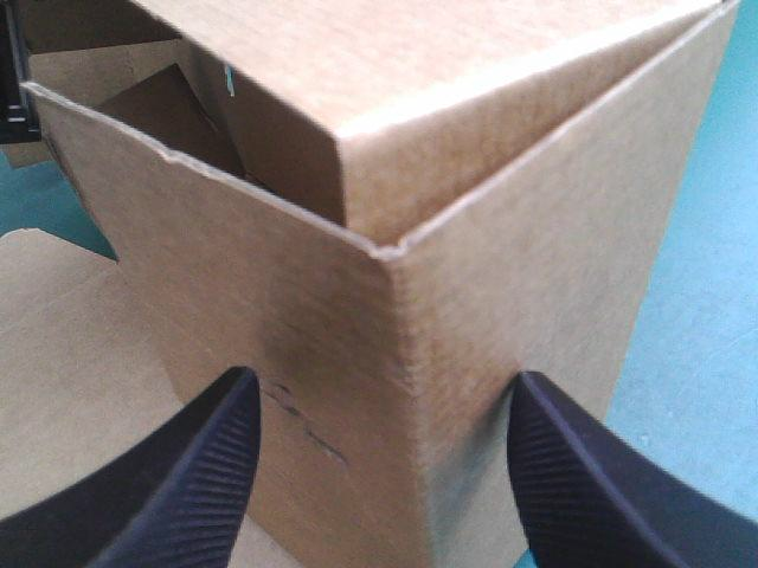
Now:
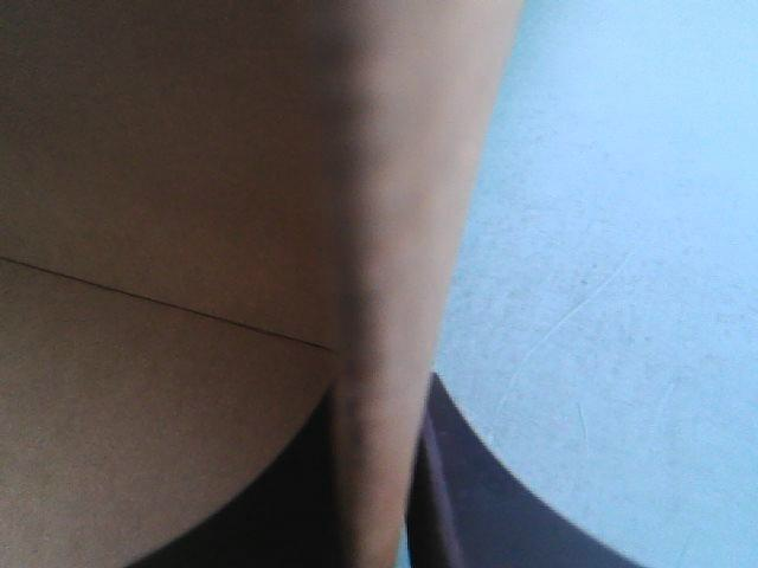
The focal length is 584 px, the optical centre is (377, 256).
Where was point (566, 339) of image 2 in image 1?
[750, 348]
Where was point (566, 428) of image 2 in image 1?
[743, 418]
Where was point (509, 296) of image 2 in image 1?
[698, 310]
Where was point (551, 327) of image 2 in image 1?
[736, 338]
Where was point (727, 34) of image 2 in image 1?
out of view
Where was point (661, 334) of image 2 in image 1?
out of view
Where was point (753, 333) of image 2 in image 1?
out of view
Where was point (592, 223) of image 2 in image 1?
out of view
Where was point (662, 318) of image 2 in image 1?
out of view
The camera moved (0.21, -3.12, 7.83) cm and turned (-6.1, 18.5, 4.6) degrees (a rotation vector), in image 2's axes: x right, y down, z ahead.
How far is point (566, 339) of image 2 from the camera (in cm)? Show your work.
Match in image 1: (750, 348)
Lens distortion: small
Without the rotation = (750, 348) rotated by (6.1, -18.5, -4.6) degrees = (524, 258)
Shift in y = 258 - 339 = -81 px
Pixels from centre = 258 - 256 = 2 px
Depth = (focal length * move down - pixels from centre * move ahead) / shift = (584 * (-3.12) - 2 * 7.83) / (-81) = (-1822.08 - 15.66) / (-81) = -1837.74 / (-81) = 22.7 cm
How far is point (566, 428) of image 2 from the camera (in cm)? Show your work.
Match in image 1: (743, 418)
Lens distortion: small
Without the rotation = (743, 418) rotated by (6.1, -18.5, -4.6) degrees = (521, 318)
Shift in y = 318 - 428 = -110 px
Pixels from centre = 318 - 256 = 62 px
Depth = (focal length * move down - pixels from centre * move ahead) / shift = (584 * (-3.12) - 62 * 7.83) / (-110) = (-1822.08 - 485.46) / (-110) = -2307.54 / (-110) = 21.0 cm
